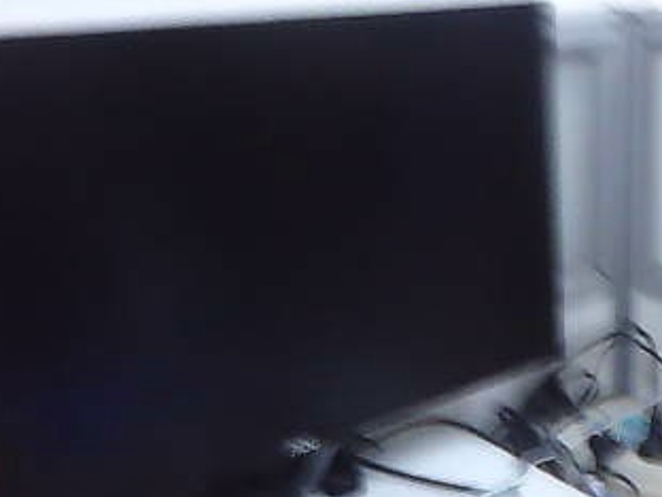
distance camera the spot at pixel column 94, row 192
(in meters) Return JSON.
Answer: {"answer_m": 0.617}
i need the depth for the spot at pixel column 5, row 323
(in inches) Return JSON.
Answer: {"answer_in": 23.9}
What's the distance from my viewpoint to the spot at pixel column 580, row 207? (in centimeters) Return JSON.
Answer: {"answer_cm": 104.7}
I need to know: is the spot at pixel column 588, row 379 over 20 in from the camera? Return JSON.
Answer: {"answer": true}
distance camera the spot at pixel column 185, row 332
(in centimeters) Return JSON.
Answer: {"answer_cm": 67.0}
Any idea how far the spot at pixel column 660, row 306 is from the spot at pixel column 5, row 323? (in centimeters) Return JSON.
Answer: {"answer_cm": 69.7}
